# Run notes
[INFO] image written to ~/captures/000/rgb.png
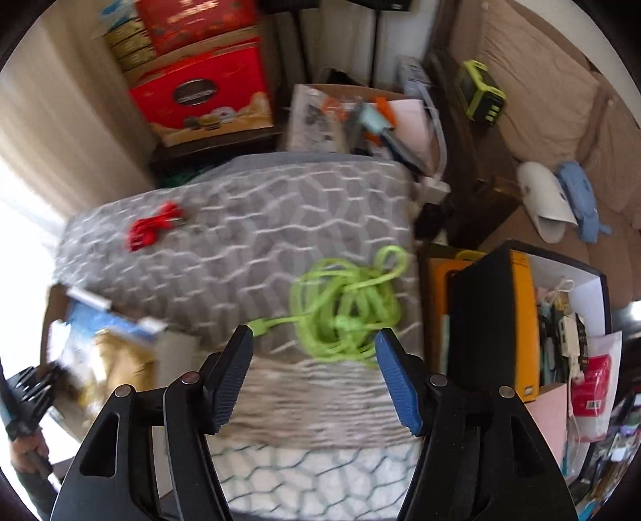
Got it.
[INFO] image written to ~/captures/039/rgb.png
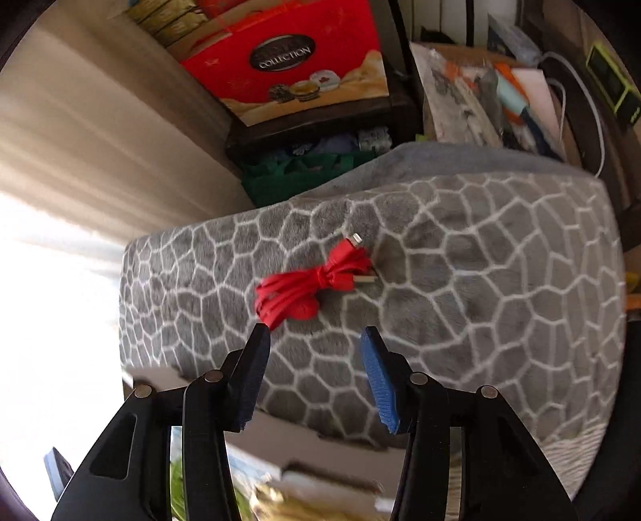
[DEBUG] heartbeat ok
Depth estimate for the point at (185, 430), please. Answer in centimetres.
The distance from the camera to the point at (185, 430) comes out to 4.9 centimetres.

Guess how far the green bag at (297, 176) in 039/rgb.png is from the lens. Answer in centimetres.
Seen from the camera, the green bag at (297, 176) in 039/rgb.png lies at a depth of 48.1 centimetres.

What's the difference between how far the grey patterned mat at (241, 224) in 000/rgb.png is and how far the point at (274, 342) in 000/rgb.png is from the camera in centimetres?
The grey patterned mat at (241, 224) in 000/rgb.png is more remote from the camera than the point at (274, 342) in 000/rgb.png by 4.1 centimetres.

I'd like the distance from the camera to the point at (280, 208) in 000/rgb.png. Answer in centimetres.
The estimated depth of the point at (280, 208) in 000/rgb.png from the camera is 26.5 centimetres.

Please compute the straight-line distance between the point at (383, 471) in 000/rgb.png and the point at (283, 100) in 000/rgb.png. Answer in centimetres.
The point at (383, 471) in 000/rgb.png and the point at (283, 100) in 000/rgb.png are 83.9 centimetres apart.

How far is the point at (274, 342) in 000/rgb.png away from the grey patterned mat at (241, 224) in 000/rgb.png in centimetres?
From the point at (274, 342) in 000/rgb.png to the grey patterned mat at (241, 224) in 000/rgb.png it is 13.1 centimetres.

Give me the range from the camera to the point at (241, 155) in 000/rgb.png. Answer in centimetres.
Relative to the camera, the point at (241, 155) in 000/rgb.png sits at a depth of 59.8 centimetres.

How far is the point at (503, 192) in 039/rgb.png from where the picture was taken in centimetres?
From the lens, the point at (503, 192) in 039/rgb.png is about 14.0 centimetres away.

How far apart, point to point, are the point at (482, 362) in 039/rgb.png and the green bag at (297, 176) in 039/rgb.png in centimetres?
The distance separating the point at (482, 362) in 039/rgb.png and the green bag at (297, 176) in 039/rgb.png is roughly 45.6 centimetres.

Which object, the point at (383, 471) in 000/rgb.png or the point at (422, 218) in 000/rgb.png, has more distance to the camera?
Between the point at (422, 218) in 000/rgb.png and the point at (383, 471) in 000/rgb.png, the one that lies farther from the camera is the point at (422, 218) in 000/rgb.png.

